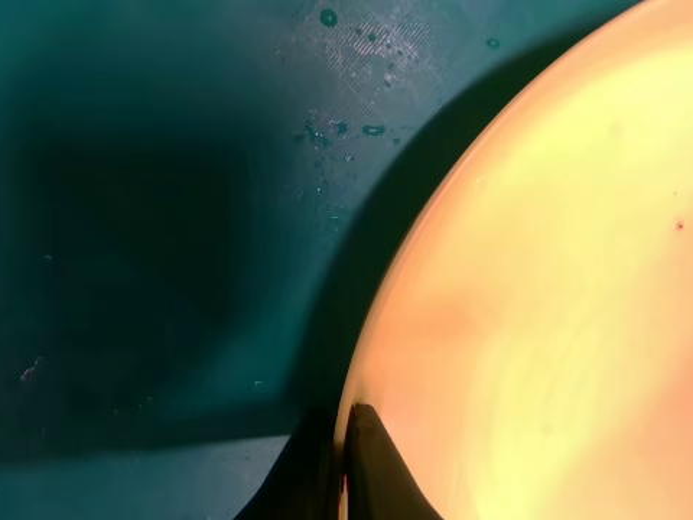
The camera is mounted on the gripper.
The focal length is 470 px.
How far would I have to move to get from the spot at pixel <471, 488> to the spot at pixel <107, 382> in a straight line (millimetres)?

About 85 millimetres.

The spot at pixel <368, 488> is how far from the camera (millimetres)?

About 62 millimetres.

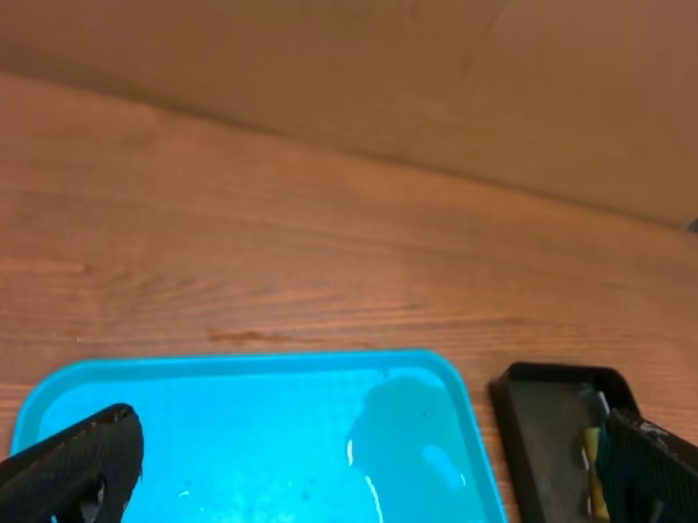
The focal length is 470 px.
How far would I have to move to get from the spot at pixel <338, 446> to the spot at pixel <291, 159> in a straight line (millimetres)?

About 380 millimetres.

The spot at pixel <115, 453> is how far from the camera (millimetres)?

About 88 millimetres.

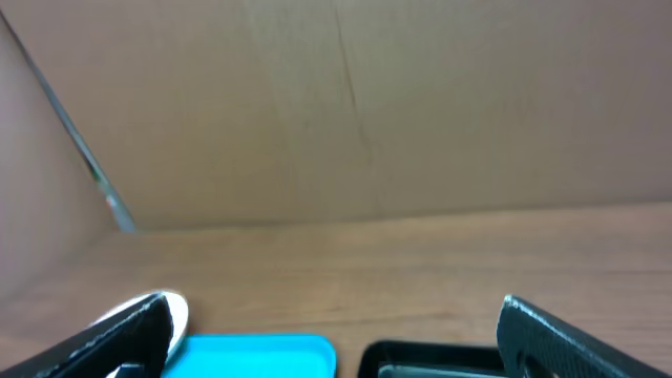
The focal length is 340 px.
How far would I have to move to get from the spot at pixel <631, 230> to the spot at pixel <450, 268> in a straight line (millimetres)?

About 274 millimetres.

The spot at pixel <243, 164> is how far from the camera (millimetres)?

About 772 millimetres.

